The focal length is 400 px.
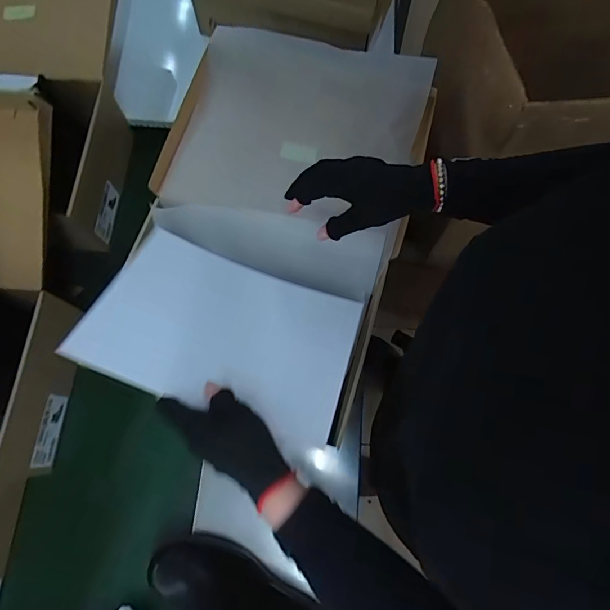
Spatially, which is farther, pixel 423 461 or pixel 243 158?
pixel 243 158

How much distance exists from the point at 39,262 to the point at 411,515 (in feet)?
1.934

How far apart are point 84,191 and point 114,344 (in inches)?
13.13

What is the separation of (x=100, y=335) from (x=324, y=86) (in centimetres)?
45.0

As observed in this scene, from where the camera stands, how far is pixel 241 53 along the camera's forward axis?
0.580 m

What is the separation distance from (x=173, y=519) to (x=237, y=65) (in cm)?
66.6

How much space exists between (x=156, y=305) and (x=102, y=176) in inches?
13.07

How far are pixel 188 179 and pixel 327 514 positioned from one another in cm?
46.2

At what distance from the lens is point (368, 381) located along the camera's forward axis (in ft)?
1.681

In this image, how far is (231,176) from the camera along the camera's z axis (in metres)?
0.579

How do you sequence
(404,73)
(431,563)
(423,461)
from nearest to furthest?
(431,563) → (423,461) → (404,73)

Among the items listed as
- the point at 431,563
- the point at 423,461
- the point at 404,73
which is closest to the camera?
the point at 431,563

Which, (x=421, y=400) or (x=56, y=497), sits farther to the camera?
(x=56, y=497)

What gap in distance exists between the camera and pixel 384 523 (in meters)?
0.466

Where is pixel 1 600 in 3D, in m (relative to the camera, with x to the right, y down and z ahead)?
(-0.419, 0.408, 0.556)

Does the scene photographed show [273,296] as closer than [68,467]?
Yes

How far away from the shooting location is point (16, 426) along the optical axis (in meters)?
0.579

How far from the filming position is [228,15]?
76.7 centimetres

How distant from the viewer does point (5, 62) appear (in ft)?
2.937

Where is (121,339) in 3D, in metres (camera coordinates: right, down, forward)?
(-0.231, 0.043, 0.508)

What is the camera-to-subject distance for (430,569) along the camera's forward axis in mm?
436

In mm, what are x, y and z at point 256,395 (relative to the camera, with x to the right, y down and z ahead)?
(-64, 119, 526)

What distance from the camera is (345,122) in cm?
56.7
